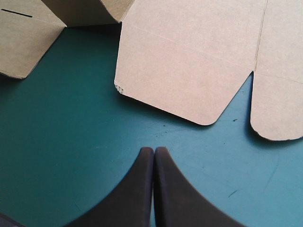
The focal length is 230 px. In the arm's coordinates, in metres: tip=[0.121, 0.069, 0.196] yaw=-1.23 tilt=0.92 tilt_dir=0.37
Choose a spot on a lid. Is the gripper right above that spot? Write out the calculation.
Lid: pixel (189, 71)
Where the gripper would land: (154, 201)
Offset right in the image: about 0.043 m
Offset up in the image: about 0.154 m
Image right, in the arm's axes = (cos(yaw), sin(yaw)) = (cos(-1.23), sin(-1.23)) = (0.334, -0.942)
Image up, in the arm's axes = (-sin(yaw), cos(yaw)) = (0.942, 0.334)
Move = offset right * image right + offset up * image up = 0.043 * (0.334, -0.942) + 0.154 * (0.942, 0.334) = (0.159, 0.011) m
New position = tip + move = (0.121, 0.069) + (0.159, 0.011) = (0.280, 0.080) m
Length of the move = sqrt(0.159^2 + 0.011^2) = 0.159 m
Lined up (within 0.02 m)? 0.159 >= 0.02, so no
